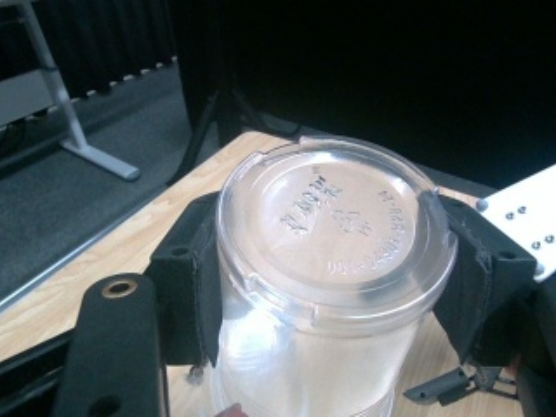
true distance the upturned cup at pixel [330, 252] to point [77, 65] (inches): 95
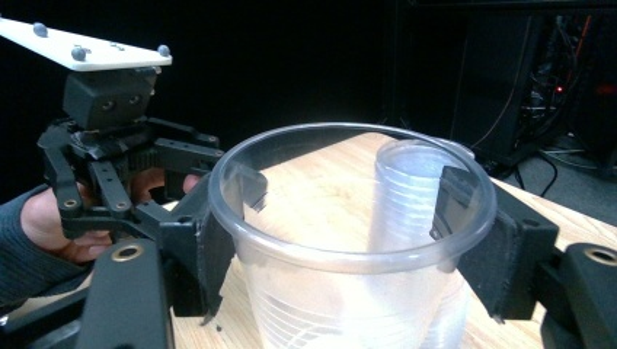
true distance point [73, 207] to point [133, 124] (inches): 3
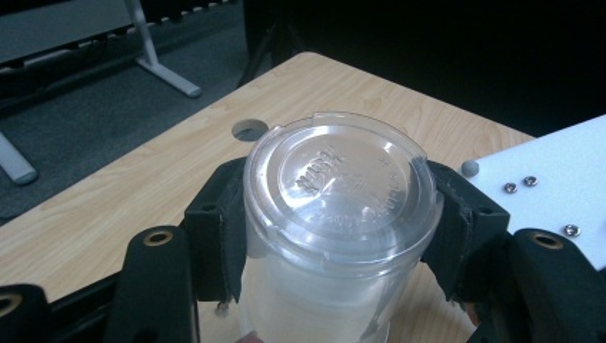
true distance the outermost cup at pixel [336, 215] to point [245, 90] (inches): 18
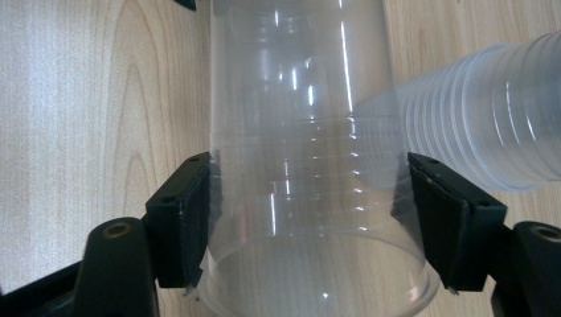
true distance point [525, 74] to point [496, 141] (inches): 1
